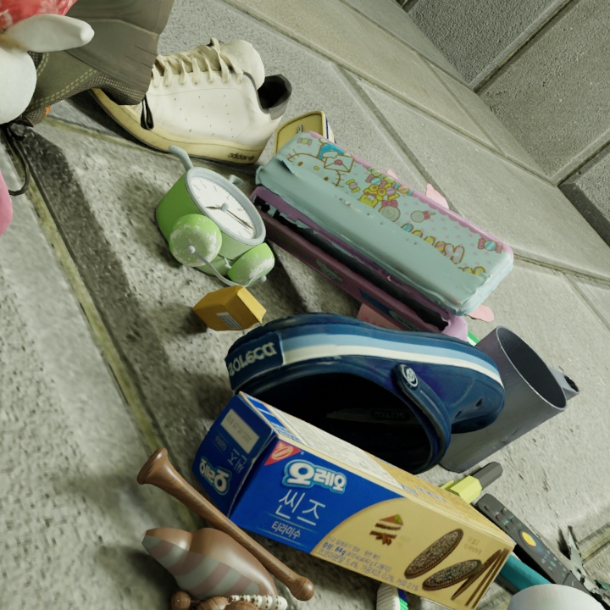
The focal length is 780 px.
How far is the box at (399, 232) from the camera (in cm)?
63.4
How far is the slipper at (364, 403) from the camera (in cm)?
52.4
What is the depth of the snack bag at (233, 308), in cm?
50.3
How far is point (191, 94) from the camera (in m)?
0.649
